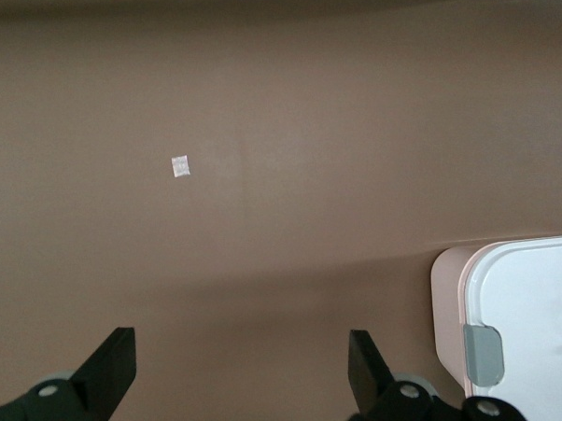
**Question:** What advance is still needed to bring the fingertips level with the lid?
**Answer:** about 23.5 centimeters

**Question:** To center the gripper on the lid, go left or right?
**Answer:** right

